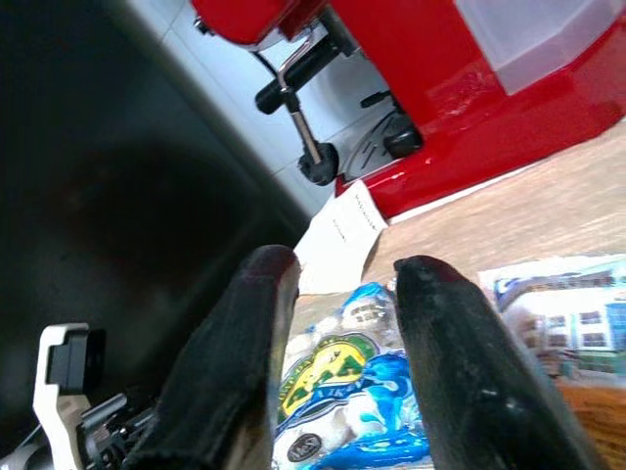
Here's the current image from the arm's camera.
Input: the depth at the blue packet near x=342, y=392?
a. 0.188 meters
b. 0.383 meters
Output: a
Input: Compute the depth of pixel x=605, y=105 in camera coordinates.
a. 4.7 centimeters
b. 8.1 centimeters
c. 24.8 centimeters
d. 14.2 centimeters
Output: c
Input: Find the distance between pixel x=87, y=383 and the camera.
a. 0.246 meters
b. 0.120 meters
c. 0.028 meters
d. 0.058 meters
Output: a
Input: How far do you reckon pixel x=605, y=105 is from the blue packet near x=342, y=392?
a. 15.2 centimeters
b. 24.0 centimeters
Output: b
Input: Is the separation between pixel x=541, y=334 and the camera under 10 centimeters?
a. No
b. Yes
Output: a
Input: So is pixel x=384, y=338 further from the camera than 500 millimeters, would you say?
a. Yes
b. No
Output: b
